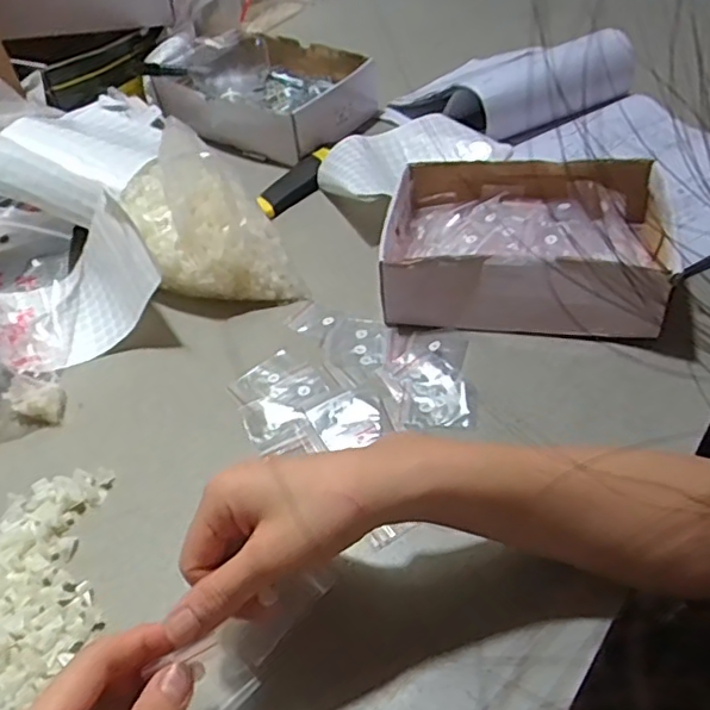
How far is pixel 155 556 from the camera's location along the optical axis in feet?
1.456

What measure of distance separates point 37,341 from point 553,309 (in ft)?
1.432

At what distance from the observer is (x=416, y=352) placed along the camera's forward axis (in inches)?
21.39

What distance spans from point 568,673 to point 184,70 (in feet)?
2.506

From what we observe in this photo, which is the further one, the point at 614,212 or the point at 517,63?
the point at 517,63

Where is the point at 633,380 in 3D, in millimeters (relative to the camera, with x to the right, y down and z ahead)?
(213, 20, 510)

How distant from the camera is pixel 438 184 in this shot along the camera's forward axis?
0.651 meters

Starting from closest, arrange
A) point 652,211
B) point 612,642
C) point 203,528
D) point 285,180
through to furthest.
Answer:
point 203,528
point 612,642
point 652,211
point 285,180

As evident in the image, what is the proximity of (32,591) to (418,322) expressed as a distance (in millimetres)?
344

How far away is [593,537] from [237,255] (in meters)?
0.371

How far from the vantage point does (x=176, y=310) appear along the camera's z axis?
61.1cm

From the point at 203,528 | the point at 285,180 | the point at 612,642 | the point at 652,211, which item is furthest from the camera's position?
the point at 285,180

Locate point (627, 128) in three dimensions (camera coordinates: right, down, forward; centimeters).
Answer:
(29.9, -24.9, 73.2)

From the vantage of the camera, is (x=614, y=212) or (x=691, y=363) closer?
(x=691, y=363)

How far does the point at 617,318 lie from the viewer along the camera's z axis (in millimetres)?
517

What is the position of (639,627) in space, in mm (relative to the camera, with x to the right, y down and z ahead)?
(215, 206, 505)

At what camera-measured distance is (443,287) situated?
539 millimetres

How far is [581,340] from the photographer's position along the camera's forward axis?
1.764 feet

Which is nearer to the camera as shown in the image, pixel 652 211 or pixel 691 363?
pixel 691 363

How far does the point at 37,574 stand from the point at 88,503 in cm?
5.8

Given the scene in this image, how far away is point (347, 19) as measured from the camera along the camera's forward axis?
129.3 centimetres

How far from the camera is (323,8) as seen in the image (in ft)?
3.760

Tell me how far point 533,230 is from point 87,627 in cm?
45.3
